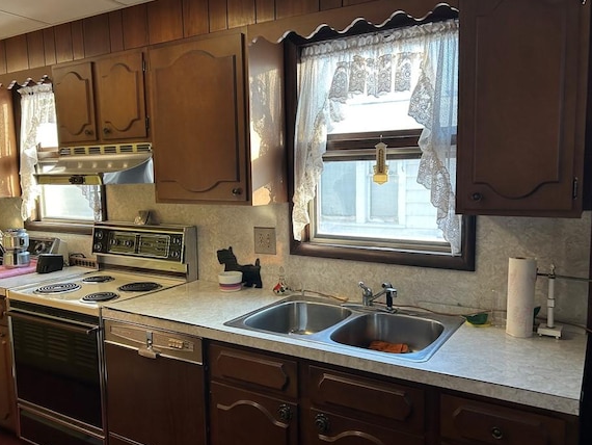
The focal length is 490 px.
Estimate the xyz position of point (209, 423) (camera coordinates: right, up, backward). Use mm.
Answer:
(-359, -833, -2014)

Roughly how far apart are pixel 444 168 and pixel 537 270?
0.52 metres

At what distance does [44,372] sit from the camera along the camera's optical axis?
2.54m

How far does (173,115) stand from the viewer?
234 cm

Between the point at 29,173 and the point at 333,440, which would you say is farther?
the point at 29,173

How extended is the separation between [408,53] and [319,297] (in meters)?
1.17

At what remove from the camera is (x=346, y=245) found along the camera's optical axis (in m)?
2.35

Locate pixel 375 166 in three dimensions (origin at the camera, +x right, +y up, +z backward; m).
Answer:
(0.36, 0.25, -2.20)

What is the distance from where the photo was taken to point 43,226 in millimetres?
3604

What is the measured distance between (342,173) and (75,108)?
1.57m

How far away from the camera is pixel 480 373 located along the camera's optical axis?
145cm

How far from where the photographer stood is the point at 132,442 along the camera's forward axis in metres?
2.23

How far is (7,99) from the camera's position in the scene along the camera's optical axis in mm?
3584

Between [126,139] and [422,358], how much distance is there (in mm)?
1883

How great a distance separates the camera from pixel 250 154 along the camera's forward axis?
2181 mm

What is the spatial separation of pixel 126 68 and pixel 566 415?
242cm

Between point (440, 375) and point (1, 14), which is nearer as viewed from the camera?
point (440, 375)

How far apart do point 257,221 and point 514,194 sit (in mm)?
1364

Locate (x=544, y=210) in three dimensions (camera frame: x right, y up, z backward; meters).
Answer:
(0.80, 0.04, -1.55)

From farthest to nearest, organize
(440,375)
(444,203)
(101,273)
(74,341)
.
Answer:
(101,273), (74,341), (444,203), (440,375)

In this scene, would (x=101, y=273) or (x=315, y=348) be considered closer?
(x=315, y=348)

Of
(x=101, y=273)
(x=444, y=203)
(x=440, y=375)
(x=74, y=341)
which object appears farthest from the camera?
(x=101, y=273)

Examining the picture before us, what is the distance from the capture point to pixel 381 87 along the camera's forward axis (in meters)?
2.11
